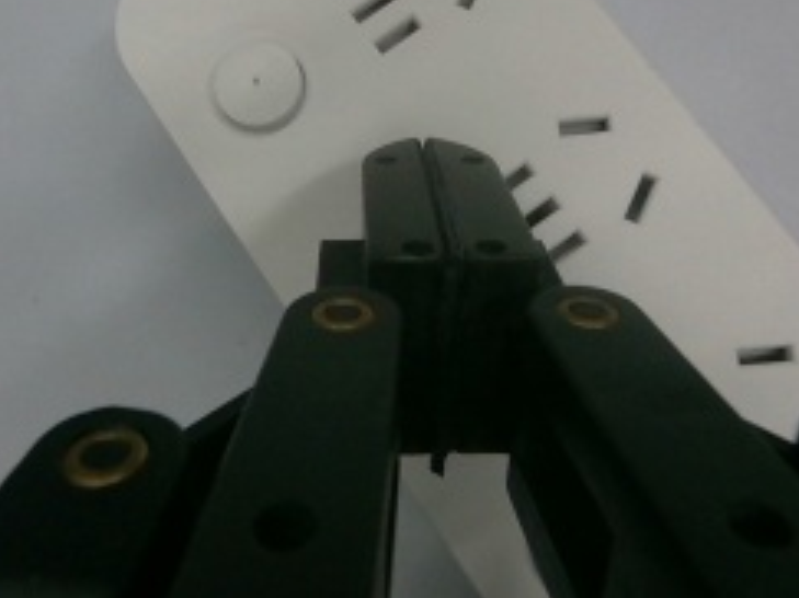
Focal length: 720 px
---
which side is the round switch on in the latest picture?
left
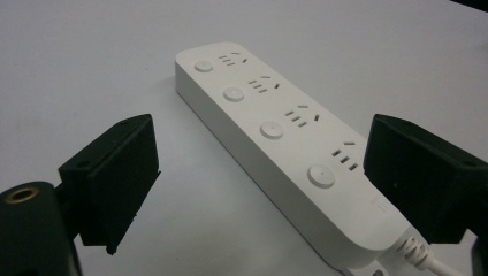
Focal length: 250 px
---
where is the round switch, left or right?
right
